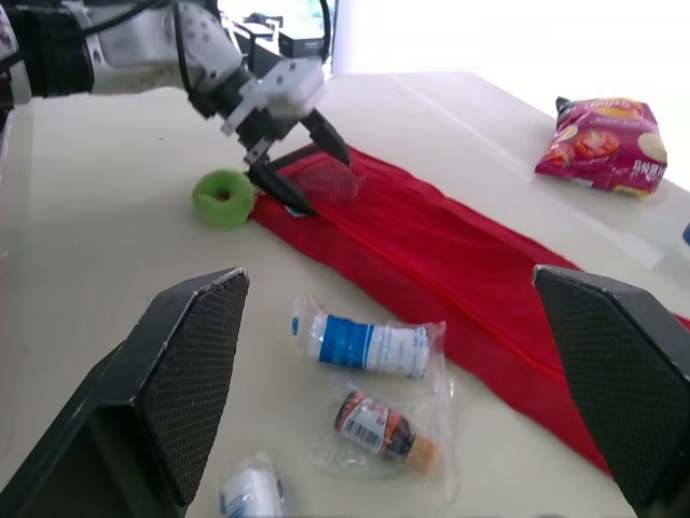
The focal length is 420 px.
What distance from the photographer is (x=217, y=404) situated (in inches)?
3.19

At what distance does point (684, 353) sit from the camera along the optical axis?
2.42 inches

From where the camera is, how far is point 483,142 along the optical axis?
61.6 centimetres

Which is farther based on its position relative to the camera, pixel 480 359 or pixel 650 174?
pixel 650 174

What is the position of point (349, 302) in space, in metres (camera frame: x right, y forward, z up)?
(0.003, 0.346, -0.038)

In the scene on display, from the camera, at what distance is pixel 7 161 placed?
433 mm

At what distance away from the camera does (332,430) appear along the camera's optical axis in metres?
0.261

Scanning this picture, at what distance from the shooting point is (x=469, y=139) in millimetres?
616

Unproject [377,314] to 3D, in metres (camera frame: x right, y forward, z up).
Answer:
(0.025, 0.338, -0.047)

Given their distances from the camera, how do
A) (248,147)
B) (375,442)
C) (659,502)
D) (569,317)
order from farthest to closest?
1. (248,147)
2. (375,442)
3. (569,317)
4. (659,502)

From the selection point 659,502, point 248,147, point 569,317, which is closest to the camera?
point 659,502

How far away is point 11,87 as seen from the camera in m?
0.290

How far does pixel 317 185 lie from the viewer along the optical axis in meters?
0.443

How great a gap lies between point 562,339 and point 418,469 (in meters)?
0.191

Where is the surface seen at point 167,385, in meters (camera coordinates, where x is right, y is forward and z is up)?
(-0.027, 0.063, -0.020)

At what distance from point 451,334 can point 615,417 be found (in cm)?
24.8

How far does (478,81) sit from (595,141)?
0.359 metres

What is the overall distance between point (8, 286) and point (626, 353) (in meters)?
0.396

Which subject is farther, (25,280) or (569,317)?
(25,280)

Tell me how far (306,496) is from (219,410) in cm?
18.1

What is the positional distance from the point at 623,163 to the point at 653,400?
55.8 cm

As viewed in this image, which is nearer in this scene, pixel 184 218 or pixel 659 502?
pixel 659 502

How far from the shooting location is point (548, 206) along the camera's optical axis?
49.8 centimetres
